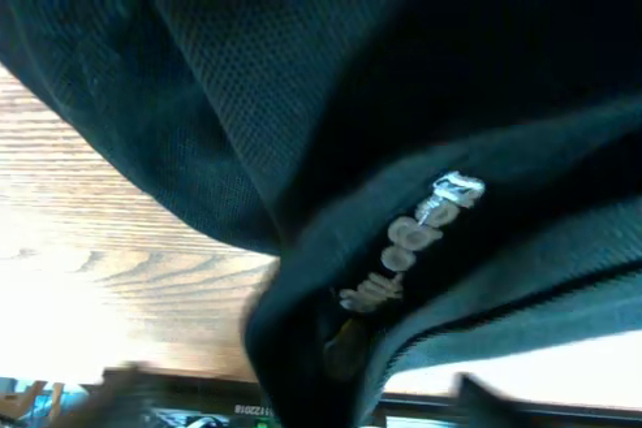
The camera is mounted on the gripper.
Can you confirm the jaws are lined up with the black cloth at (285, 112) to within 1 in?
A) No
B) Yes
A
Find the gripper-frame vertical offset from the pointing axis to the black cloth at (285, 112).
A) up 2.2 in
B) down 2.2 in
A
